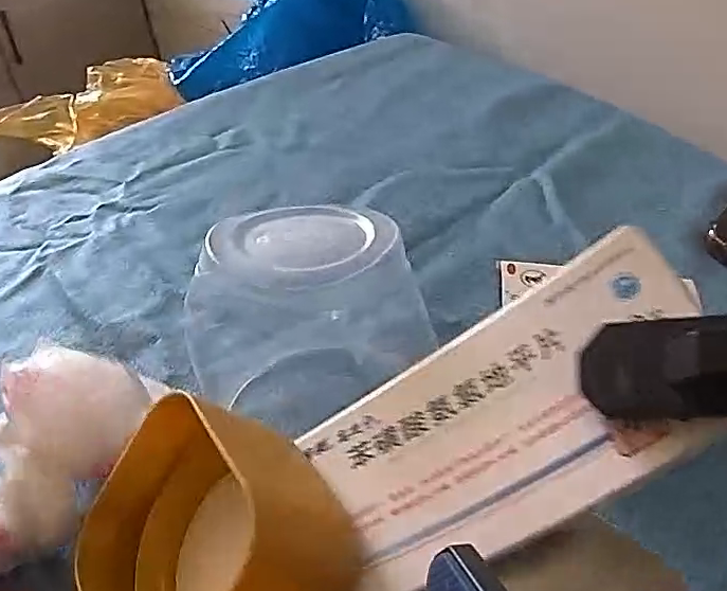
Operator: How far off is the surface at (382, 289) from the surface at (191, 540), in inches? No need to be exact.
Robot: around 3 in
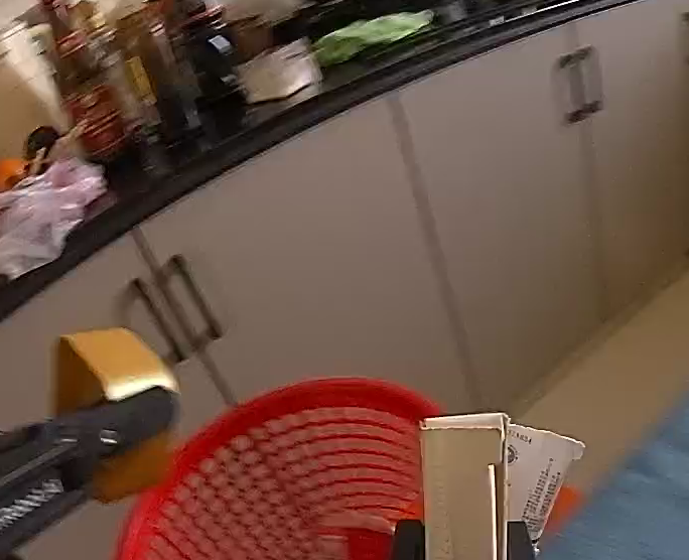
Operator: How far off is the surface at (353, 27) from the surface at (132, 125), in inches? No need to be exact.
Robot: around 14 in
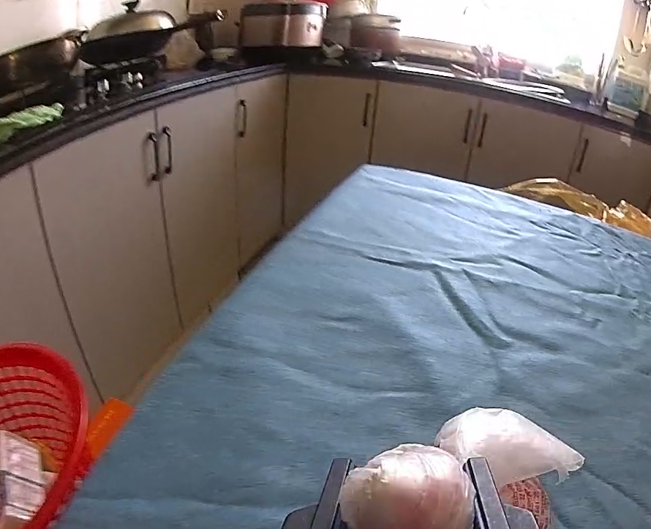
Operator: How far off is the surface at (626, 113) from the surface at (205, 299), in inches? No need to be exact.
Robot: around 73 in
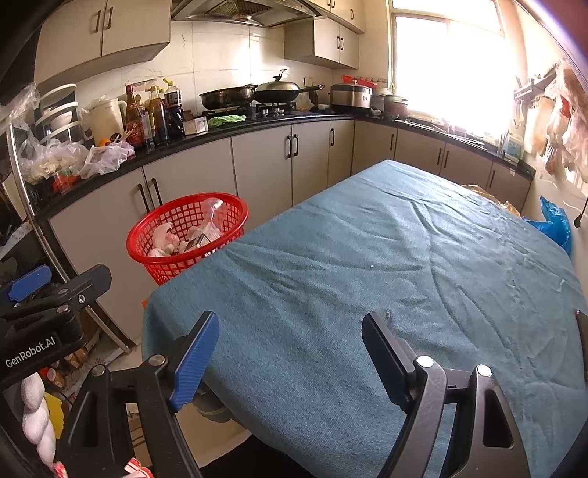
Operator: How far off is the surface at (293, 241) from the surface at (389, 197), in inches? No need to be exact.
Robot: around 9 in
